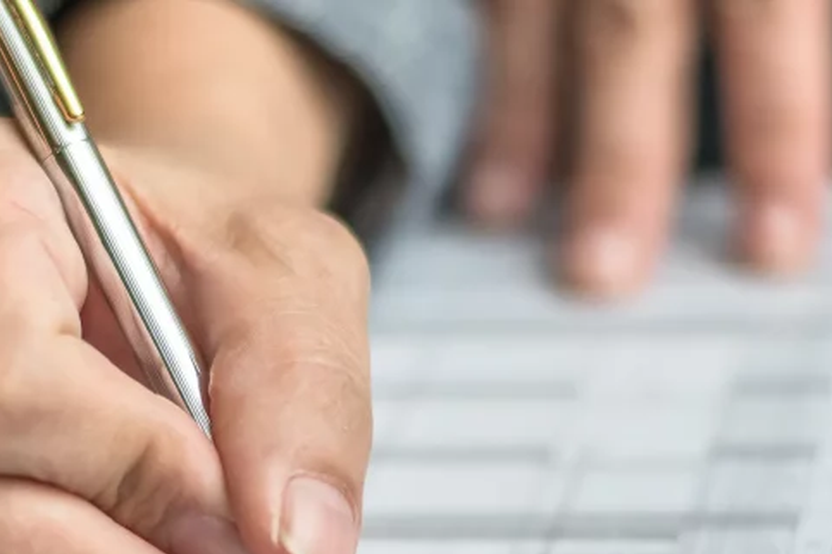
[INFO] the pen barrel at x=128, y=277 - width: 0.009 m
